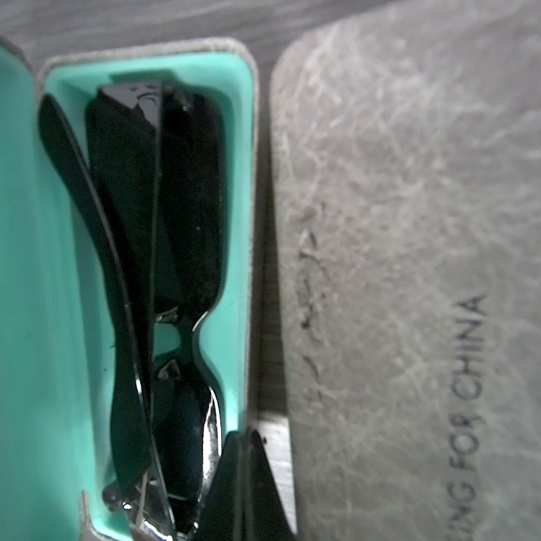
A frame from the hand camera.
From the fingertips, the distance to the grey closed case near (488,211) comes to 8.4 cm.
